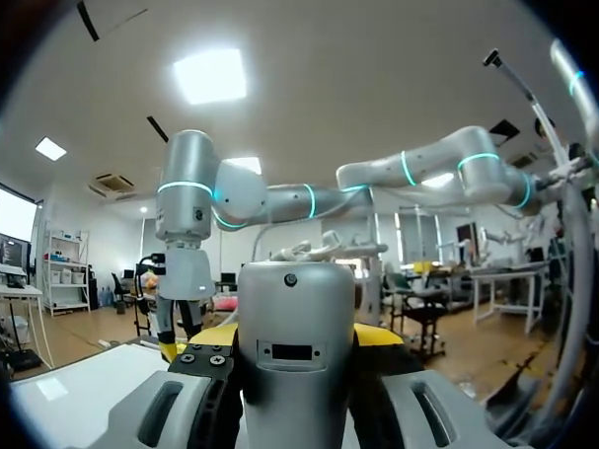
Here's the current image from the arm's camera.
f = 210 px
closer to camera (pixel [449, 167] vs pixel [465, 340]): pixel [449, 167]
pixel [454, 143] camera distance (metres): 0.37
pixel [183, 110] range from camera (metres): 1.77
further back: pixel [399, 286] or pixel [246, 153]: pixel [246, 153]
range to pixel [144, 176] (metres): 2.92
estimated 3D distance, pixel [144, 176] to pixel [399, 286] (metres): 4.29
pixel [183, 110] → pixel [246, 153] length (metres): 1.20
